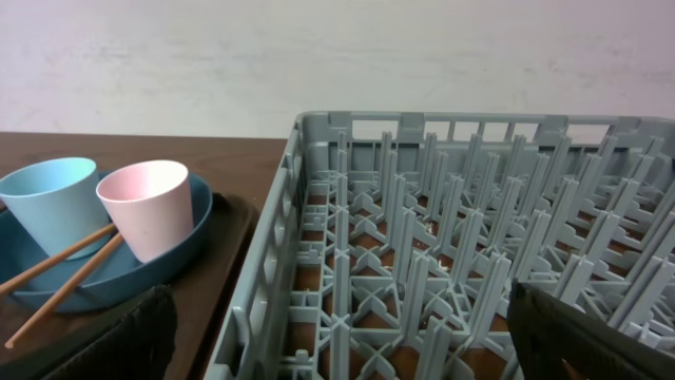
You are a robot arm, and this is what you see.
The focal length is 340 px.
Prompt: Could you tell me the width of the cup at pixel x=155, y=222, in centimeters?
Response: 7.0

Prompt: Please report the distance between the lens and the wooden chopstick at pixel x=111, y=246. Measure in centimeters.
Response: 31.0

